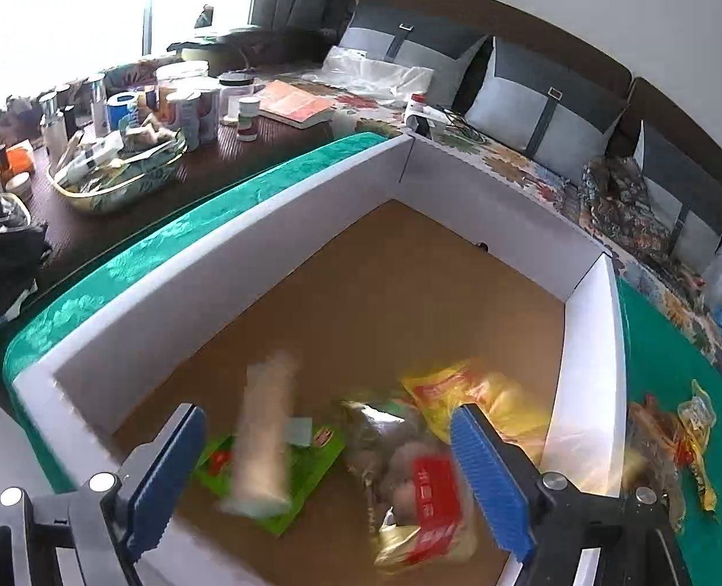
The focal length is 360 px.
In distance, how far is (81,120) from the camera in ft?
1.905

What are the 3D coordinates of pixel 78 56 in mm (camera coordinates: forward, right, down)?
(1129, -1466, -1337)

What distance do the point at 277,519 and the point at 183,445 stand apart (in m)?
0.139

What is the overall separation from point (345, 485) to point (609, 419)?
194 millimetres

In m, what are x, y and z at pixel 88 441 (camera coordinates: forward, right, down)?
(0.105, -0.111, 0.061)

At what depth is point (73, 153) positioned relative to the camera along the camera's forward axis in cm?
41.9

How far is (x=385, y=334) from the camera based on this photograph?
312 millimetres

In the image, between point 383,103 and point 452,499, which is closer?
point 452,499

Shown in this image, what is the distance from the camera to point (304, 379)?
26.1cm

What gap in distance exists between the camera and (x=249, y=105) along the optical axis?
0.638 m

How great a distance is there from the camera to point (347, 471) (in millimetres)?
217

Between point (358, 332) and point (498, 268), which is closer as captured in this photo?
point (358, 332)

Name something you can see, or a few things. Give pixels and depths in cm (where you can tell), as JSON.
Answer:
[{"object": "red-labelled clear bag", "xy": [429, 511]}, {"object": "white box", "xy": [229, 291], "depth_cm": 25.0}, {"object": "dark table", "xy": [160, 181], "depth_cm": 47.5}, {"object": "yellow bag", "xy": [472, 395]}, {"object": "green packet", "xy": [316, 470], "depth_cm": 20.6}, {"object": "pale cracker bar", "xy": [264, 435], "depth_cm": 18.6}]

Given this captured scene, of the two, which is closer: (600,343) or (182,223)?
(600,343)

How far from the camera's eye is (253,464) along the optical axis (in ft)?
0.556

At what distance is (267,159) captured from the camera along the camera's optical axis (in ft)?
2.194

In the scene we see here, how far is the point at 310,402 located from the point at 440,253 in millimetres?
252

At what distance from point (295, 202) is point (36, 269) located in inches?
12.27
